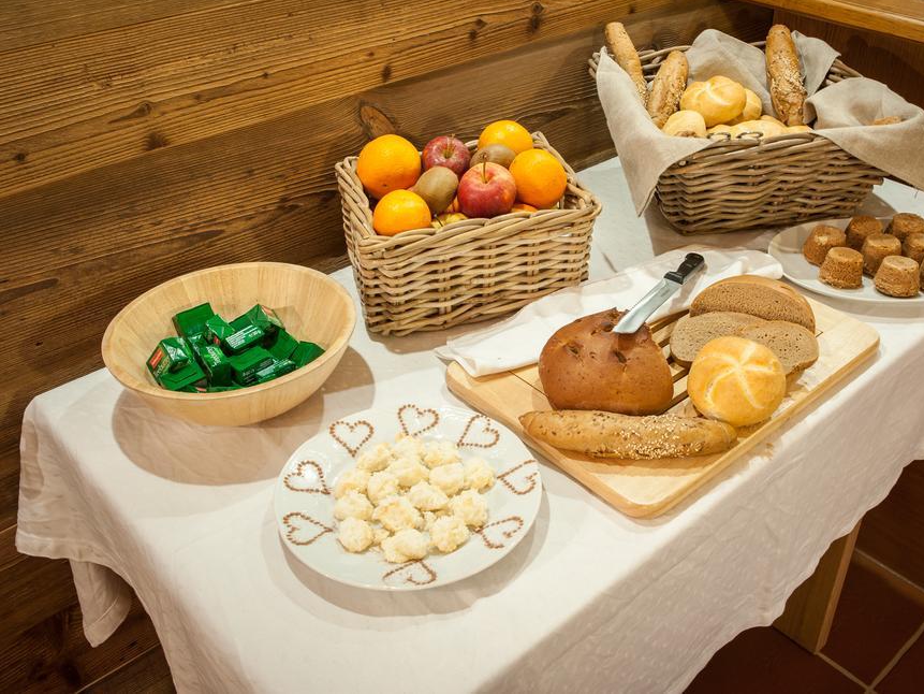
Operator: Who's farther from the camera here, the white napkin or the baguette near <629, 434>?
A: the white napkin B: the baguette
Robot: A
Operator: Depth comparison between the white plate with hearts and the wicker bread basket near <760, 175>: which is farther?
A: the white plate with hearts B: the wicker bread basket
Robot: B
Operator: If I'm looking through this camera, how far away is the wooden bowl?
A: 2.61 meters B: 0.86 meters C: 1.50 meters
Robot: C
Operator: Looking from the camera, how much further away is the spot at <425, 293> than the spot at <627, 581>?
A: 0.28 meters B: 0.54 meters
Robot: A
